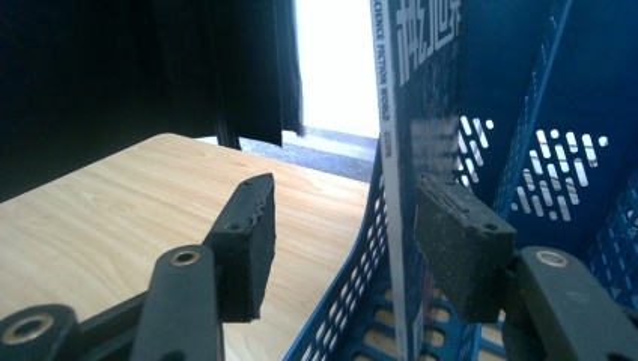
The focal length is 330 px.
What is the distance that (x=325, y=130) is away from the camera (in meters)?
1.973

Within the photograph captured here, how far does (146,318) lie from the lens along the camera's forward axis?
0.167 feet

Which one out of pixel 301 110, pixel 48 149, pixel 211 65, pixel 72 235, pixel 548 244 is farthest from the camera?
pixel 301 110

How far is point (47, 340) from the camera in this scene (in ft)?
0.159

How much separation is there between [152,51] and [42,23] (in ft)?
1.234

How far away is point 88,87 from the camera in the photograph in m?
1.109

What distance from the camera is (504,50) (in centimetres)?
25.6

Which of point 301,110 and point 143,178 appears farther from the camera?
point 301,110

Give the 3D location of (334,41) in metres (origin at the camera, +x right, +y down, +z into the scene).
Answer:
(0.084, -0.713, 1.677)

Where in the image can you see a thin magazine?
(391, 187)

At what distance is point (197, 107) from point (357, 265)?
1.478 metres

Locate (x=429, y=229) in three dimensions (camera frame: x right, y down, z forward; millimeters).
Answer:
(31, 14, 90)

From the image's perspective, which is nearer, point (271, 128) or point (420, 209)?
point (420, 209)

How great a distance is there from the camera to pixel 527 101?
9.16 inches

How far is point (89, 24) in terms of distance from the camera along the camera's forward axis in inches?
42.28

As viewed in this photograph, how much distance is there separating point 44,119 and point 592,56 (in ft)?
4.295

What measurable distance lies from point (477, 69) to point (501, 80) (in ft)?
0.068

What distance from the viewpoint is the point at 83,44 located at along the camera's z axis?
3.510 ft
